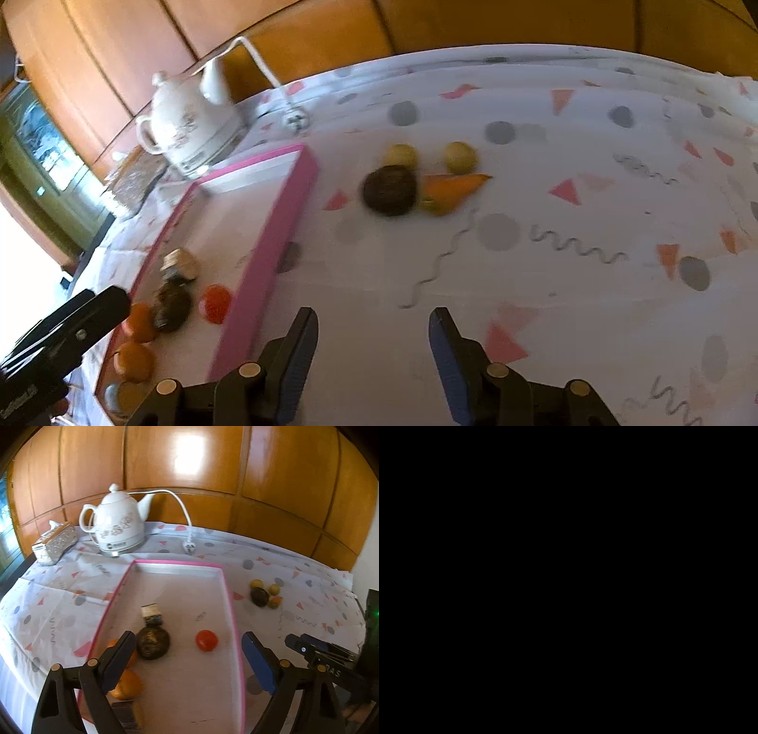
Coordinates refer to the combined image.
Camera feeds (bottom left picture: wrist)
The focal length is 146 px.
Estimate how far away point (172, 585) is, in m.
0.28
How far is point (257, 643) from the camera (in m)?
0.09
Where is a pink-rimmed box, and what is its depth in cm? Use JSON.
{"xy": [225, 590], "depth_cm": 24.4}
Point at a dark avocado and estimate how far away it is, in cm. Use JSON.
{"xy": [152, 645], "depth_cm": 16.7}
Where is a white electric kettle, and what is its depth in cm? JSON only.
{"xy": [118, 525], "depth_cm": 30.9}
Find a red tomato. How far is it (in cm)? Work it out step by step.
Location: (206, 640)
Endpoints: (198, 648), (214, 632)
Apparent size = √((214 − 198)² + (648 − 632)²) = 23 px
Physical size ≈ 3.0 cm
Distance = focal length × physical size ÷ apparent size = 146 × 3.0 ÷ 23 = 19.0 cm
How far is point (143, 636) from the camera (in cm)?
17.2
